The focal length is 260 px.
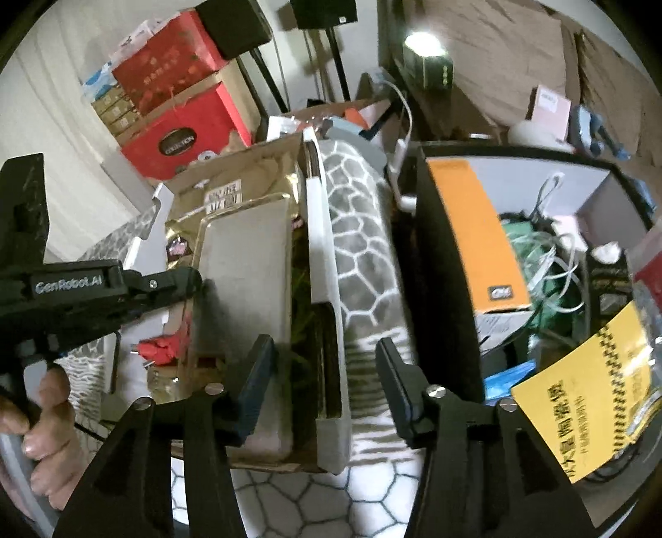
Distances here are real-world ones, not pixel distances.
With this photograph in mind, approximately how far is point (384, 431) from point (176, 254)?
0.667 feet

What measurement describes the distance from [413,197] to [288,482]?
0.452 m

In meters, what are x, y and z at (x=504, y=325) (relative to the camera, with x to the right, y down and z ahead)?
(0.100, 0.029, 0.116)

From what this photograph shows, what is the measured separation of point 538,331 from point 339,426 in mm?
176

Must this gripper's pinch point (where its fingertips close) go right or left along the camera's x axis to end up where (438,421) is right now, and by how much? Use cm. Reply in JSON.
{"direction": "right", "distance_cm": 3.0}

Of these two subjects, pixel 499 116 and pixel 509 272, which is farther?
pixel 499 116

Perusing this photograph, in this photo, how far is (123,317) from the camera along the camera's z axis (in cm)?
13.7

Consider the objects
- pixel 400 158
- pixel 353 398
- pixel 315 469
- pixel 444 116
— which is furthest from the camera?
pixel 400 158

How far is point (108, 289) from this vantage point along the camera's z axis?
85 mm

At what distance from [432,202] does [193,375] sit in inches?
7.92

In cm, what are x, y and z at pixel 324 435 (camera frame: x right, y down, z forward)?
(-0.1, 6.8, 9.2)

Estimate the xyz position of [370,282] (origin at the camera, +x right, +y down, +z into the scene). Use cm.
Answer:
(3.3, 0.5, 18.8)

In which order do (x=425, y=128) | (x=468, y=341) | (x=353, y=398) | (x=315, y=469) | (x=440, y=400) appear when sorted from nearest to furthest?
(x=440, y=400)
(x=315, y=469)
(x=468, y=341)
(x=353, y=398)
(x=425, y=128)

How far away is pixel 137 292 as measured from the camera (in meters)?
0.110

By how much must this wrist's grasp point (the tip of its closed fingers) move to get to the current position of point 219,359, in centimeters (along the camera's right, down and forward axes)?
(-6.4, 1.3, 0.6)

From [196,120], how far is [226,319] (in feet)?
1.897

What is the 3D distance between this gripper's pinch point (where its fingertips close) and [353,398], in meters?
0.051

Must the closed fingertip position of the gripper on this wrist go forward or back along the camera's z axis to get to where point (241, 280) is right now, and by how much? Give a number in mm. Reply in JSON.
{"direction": "forward", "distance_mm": 21}

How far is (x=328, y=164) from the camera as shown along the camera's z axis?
0.867 ft

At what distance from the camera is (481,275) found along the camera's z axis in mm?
120

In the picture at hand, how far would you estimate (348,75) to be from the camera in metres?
0.771

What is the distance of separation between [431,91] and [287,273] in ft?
1.499

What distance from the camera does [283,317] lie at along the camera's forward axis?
13.3cm

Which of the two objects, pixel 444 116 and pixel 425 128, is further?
pixel 425 128

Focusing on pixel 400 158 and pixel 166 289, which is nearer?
pixel 166 289

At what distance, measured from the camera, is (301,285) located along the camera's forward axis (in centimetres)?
14.1

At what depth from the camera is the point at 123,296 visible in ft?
0.304
